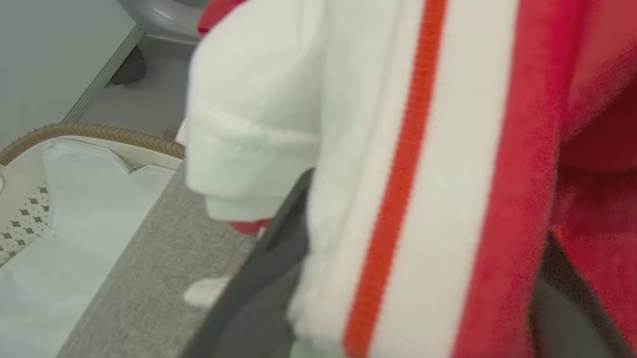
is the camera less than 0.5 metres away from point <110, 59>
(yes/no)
no
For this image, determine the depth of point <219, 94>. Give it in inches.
Roughly 3.7 inches.
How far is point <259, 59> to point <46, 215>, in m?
I get 0.547 metres.
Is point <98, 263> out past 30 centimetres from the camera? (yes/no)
yes
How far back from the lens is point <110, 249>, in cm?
The depth is 54.0 centimetres.
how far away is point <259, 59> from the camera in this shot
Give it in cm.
Looks like 9.0 centimetres.
